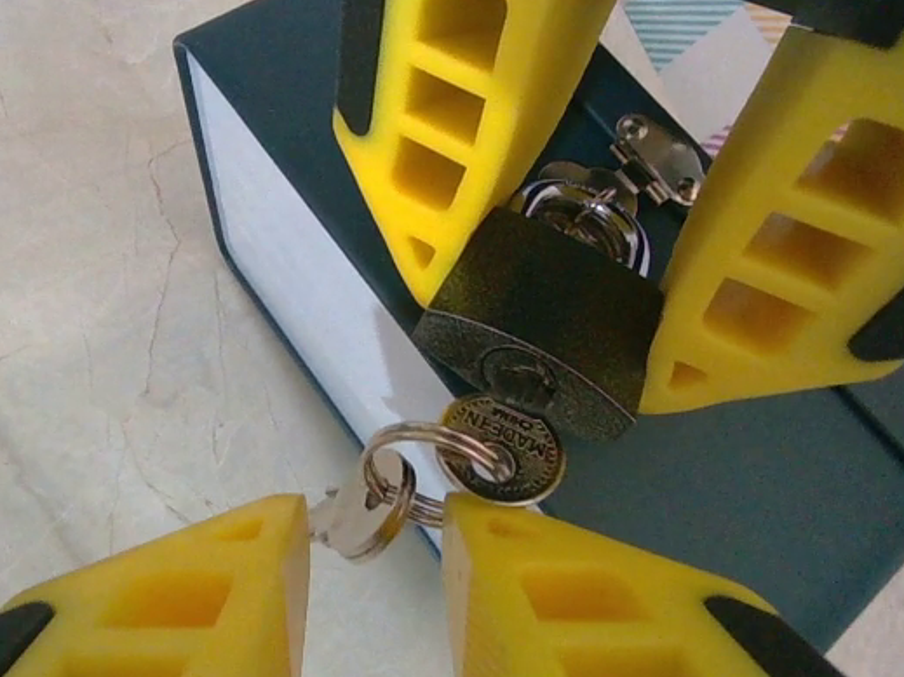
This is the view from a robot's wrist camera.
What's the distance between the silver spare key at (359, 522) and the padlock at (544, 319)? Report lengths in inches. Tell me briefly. About 1.7 inches, straight-line.
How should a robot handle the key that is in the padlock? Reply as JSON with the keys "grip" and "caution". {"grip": "pinch the flat round head of the key", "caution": "hold the padlock steady and turn gently so the key does not bend"}
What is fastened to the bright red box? The box is dark blue-green rather than bright red, and it has a metal latch with a padlock.
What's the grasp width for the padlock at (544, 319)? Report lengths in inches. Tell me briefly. 1.2 inches, roughly.
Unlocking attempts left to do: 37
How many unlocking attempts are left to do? 37 attempts
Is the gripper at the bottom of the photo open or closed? Open, with a gap between its fingers
